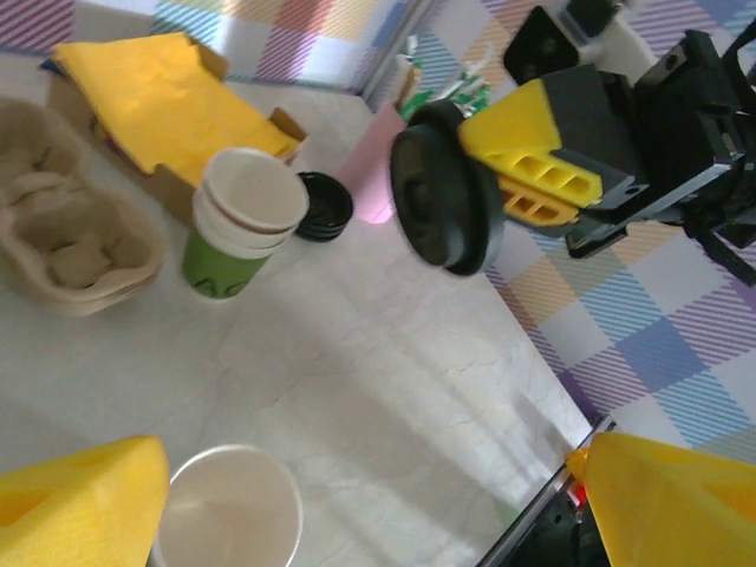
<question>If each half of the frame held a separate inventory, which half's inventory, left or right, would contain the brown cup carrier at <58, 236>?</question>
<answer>left</answer>
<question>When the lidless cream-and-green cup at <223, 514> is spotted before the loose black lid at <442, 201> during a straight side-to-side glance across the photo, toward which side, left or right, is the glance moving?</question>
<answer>right</answer>
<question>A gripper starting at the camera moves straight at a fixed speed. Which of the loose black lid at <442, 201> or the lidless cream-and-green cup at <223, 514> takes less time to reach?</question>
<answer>the loose black lid</answer>
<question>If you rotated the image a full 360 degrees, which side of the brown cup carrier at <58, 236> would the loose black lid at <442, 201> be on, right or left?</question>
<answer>right</answer>
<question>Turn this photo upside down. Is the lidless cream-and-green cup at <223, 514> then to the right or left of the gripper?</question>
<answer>right</answer>
